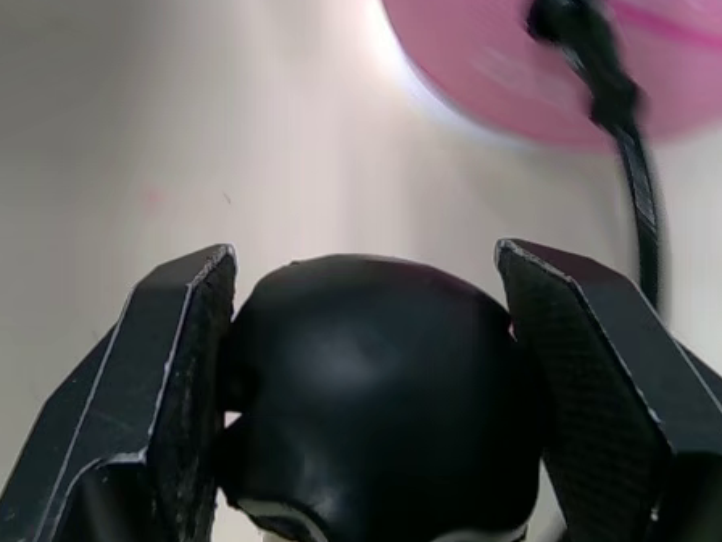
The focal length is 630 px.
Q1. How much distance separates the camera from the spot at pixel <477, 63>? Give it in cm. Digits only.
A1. 22.5

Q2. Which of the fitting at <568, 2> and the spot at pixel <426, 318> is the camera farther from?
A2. fitting at <568, 2>

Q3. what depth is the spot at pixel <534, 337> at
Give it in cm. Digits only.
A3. 8.7

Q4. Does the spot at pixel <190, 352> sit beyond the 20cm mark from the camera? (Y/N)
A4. N.

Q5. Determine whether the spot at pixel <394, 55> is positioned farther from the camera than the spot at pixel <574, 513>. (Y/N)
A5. Y.

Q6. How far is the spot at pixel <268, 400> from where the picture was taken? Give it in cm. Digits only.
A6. 7.6

